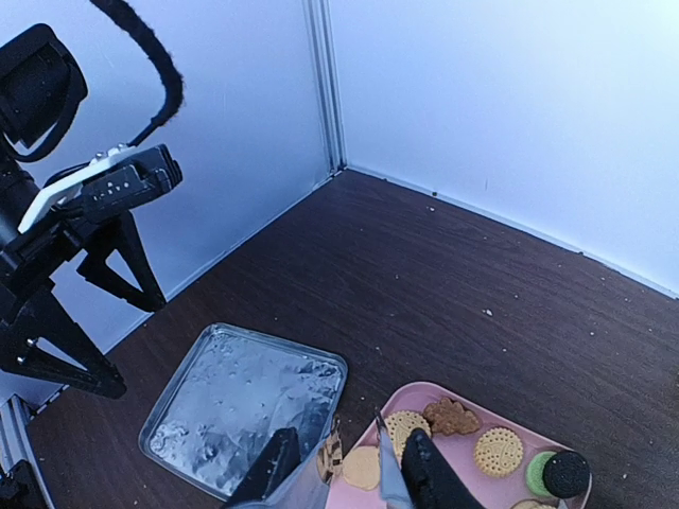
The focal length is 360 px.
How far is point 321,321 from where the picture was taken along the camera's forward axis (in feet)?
1.39

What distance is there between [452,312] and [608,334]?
208mm

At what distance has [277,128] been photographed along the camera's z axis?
1.916 feet

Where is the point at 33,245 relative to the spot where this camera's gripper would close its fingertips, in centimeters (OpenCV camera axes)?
(-16.6, -5.8, 4.9)

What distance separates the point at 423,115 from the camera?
0.54m

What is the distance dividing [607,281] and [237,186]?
584mm

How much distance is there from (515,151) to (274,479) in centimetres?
52.8

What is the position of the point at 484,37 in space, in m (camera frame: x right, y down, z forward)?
(0.188, -0.289, 0.403)

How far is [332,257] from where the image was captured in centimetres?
50.5

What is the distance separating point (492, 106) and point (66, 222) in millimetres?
512

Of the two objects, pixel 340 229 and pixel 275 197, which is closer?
pixel 340 229

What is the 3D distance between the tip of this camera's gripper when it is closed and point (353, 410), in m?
0.27

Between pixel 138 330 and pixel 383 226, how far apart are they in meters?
0.39

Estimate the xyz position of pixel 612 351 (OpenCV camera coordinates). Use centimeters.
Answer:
(32.0, 11.9, 33.7)

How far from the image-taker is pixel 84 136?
0.34 metres

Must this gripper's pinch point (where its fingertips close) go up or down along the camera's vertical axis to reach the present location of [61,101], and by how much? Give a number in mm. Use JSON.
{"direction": "up", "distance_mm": 151}

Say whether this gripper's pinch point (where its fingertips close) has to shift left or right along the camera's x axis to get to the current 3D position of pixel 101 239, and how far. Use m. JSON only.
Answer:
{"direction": "left", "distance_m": 0.177}

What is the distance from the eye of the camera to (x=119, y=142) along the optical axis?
38.1 cm

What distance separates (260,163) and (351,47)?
25.5 centimetres

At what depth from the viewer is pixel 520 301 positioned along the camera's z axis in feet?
1.35

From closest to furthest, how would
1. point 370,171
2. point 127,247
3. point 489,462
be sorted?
1. point 127,247
2. point 489,462
3. point 370,171

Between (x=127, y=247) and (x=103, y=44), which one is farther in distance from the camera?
(x=103, y=44)

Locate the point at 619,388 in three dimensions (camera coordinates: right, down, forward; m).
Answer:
(0.307, 0.153, 0.301)

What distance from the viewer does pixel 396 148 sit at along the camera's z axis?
0.62 meters

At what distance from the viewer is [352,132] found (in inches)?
26.20

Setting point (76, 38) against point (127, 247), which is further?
point (76, 38)

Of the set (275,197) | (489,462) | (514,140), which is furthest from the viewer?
(275,197)
